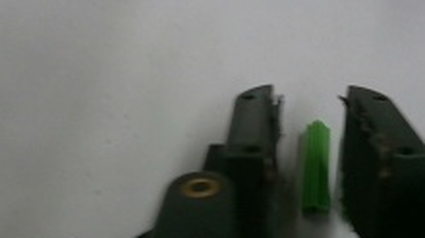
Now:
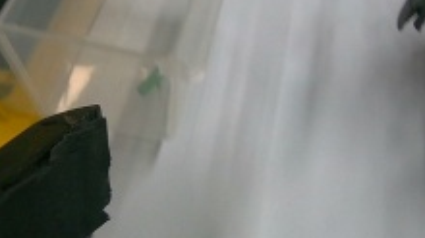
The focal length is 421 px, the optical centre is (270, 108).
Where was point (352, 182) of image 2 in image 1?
out of view
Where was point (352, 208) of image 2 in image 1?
out of view
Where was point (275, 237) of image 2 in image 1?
out of view
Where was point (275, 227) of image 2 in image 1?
out of view
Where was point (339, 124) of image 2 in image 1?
out of view
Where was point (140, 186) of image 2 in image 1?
out of view
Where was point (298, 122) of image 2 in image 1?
out of view
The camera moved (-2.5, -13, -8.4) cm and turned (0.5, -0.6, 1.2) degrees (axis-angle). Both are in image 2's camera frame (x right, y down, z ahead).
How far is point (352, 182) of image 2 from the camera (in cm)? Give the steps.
Match in image 1: out of view, so can't triangulate
Depth ≈ 26.1 cm
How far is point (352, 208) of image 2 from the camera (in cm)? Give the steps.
Match in image 1: out of view, so can't triangulate
Depth ≈ 25.3 cm
